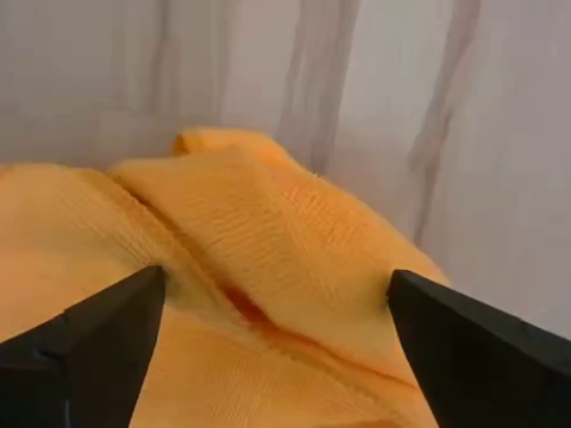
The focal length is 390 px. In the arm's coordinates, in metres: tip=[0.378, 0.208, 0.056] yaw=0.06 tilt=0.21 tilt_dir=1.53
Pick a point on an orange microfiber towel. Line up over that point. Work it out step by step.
Orange microfiber towel: pixel (278, 356)
Where the gripper would land: (281, 282)
Gap right in the image ≈ -0.001 m
Gap up in the image ≈ -0.022 m
Image right, in the arm's axes = (cos(yaw), sin(yaw)) = (cos(0.06), sin(0.06)) = (0.998, 0.060)
Image up, in the arm's axes = (-sin(yaw), cos(yaw)) = (-0.060, 0.998)
Move = gap right × image right + gap up × image up = -0.001 × (0.998, 0.060) + (-0.022) × (-0.060, 0.998) = (0.000, -0.022) m
Target = tip + move = (0.378, 0.208) + (0.000, -0.022) = (0.378, 0.186) m
Distance to move = √(0.000² + (-0.022)²) = 0.022 m
Already lined up (within 0.02 m)? 0.022 ≥ 0.02, so no
